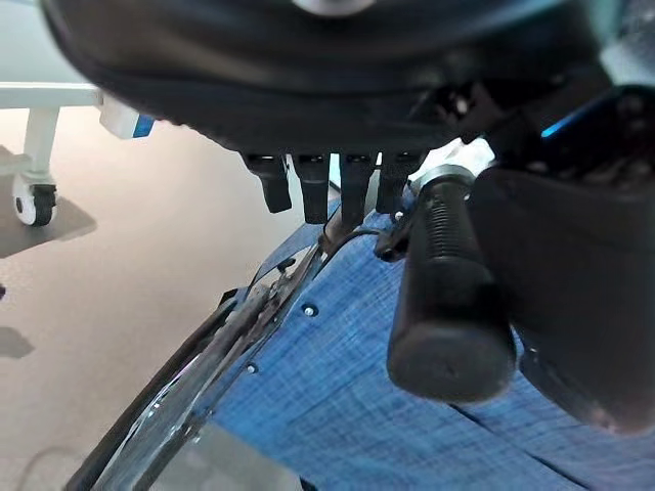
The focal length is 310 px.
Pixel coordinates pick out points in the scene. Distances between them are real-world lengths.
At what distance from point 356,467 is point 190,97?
428 millimetres

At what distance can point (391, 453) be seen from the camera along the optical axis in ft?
1.108

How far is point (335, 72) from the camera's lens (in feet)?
0.163

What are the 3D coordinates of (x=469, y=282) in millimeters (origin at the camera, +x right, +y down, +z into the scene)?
(29, 6, 71)

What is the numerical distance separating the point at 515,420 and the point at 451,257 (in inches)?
9.91

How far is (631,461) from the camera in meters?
0.243

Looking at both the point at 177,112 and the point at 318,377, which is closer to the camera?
the point at 177,112

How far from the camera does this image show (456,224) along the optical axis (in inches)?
3.81

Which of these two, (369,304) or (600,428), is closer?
(600,428)

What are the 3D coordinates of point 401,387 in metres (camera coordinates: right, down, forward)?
(0.015, 0.032, 0.076)

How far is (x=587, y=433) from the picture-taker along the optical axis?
24.1cm

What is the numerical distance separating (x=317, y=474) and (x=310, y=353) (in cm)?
21.9

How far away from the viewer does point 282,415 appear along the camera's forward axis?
372 mm

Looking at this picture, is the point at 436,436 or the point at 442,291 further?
the point at 436,436

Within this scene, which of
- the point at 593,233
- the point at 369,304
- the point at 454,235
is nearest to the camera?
the point at 593,233

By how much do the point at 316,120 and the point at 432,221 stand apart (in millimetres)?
59

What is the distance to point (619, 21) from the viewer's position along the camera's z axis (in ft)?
0.128

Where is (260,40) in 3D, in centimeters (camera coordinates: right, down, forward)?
(-1.2, -3.1, 4.5)

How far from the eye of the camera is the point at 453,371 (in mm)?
68

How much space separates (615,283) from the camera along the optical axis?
0.145 feet

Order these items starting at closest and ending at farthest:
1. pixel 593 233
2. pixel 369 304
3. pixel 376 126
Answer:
pixel 593 233
pixel 376 126
pixel 369 304

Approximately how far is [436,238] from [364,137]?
3.9 centimetres

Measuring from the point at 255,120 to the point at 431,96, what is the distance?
0.033 metres
